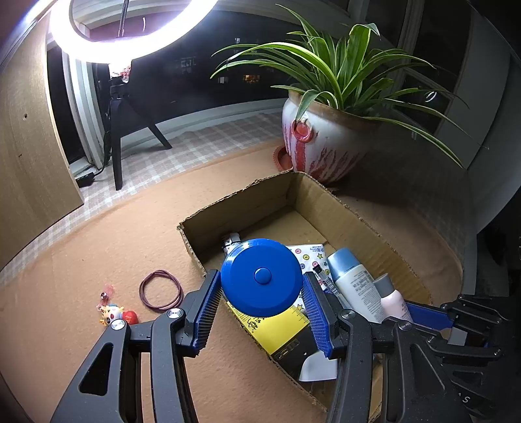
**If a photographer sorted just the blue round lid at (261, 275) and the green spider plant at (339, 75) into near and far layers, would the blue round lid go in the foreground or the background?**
the foreground

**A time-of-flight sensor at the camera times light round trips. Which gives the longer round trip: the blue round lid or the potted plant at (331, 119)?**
the potted plant

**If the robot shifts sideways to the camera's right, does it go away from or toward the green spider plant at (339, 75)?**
toward

